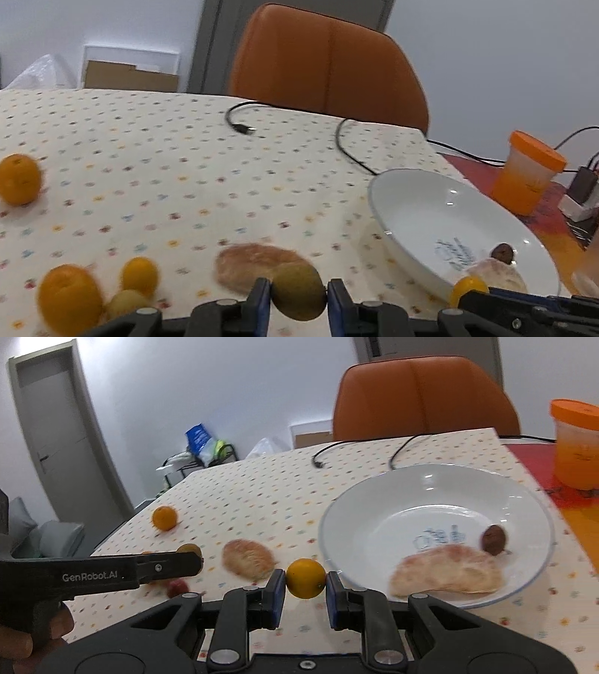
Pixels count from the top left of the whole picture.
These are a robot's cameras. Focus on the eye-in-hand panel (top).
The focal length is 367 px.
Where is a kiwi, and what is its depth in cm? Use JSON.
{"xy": [297, 290], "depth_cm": 14.2}
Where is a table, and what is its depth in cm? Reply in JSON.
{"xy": [186, 163], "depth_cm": 34.2}
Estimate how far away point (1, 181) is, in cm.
20.4
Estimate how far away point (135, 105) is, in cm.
42.4
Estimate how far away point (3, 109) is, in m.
0.333
